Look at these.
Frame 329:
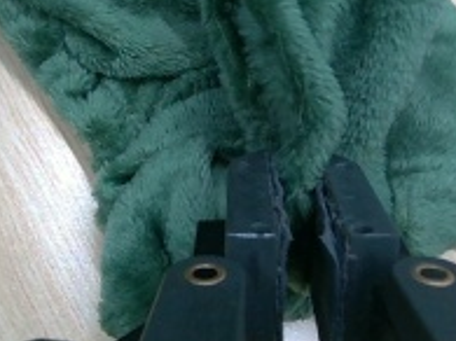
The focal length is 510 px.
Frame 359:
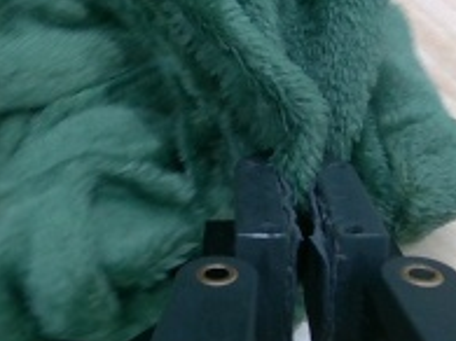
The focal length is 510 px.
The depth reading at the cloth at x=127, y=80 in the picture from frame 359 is 0.123 m.
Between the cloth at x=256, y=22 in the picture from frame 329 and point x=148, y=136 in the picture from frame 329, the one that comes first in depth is the cloth at x=256, y=22 in the picture from frame 329.
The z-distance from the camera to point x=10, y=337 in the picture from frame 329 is 0.135 m.
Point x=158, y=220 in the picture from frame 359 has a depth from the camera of 0.101 m.
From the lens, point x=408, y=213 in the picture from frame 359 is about 0.105 m away.
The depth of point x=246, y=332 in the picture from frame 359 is 0.059 m.
